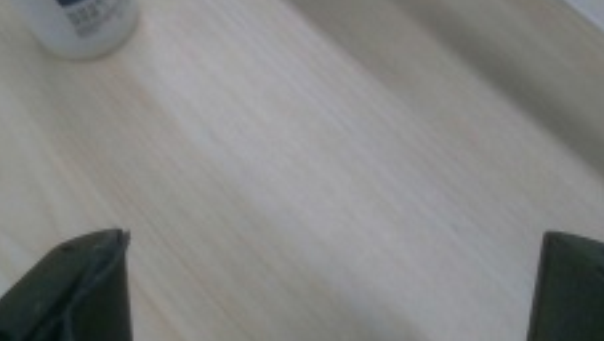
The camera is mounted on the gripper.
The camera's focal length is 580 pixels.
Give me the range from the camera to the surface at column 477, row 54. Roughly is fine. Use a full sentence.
The image puts the surface at column 477, row 54 at a depth of 17 centimeters.
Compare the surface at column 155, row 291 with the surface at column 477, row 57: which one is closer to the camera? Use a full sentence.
Out of the surface at column 155, row 291 and the surface at column 477, row 57, closest to the camera is the surface at column 155, row 291.
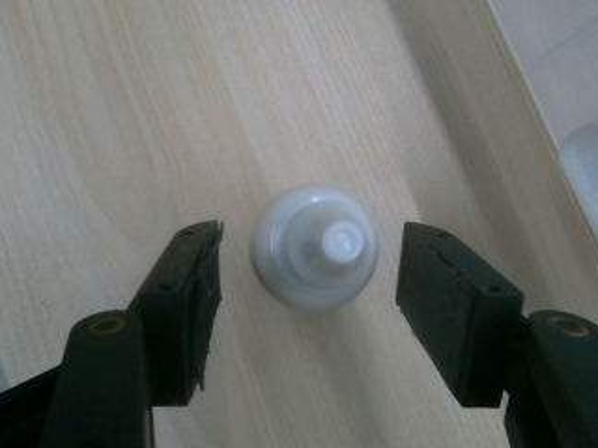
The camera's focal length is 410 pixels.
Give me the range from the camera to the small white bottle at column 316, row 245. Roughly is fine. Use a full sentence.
The image puts the small white bottle at column 316, row 245 at a depth of 13 centimeters.
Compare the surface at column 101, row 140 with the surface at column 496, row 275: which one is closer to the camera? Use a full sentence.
Out of the surface at column 101, row 140 and the surface at column 496, row 275, closest to the camera is the surface at column 496, row 275.
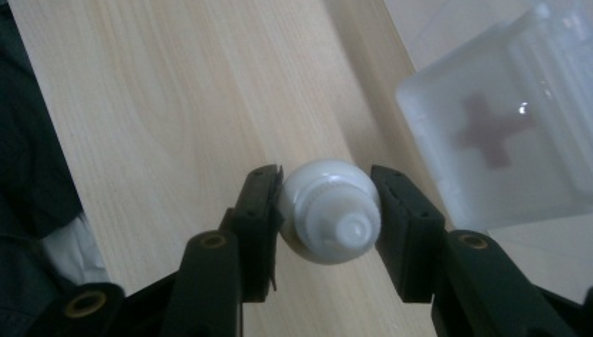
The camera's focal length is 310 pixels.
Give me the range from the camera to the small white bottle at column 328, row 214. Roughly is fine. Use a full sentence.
The image puts the small white bottle at column 328, row 214 at a depth of 8 centimeters.
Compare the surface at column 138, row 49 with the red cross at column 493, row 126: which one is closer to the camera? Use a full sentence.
Out of the surface at column 138, row 49 and the red cross at column 493, row 126, closest to the camera is the red cross at column 493, row 126.
